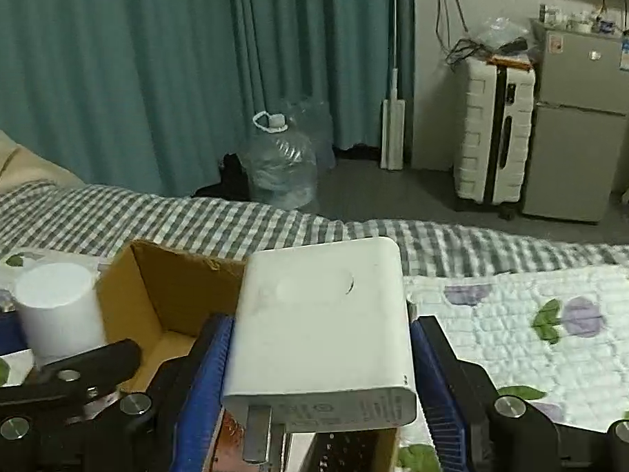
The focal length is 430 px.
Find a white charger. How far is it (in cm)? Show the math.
Location: (321, 341)
Edge pixels: (228, 360), (409, 338)
Size in pixels = sqrt((409 - 228)**2 + (360 - 338)**2) = 182 px
True size ~ 4.7 cm
Distance from the camera = focal length * true size / size in pixels = 430 * 4.7 / 182 = 11.1 cm
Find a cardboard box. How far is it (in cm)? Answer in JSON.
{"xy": [156, 295], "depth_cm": 32.6}
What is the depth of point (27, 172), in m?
0.658
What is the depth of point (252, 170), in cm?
159.7
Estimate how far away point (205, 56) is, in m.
1.819
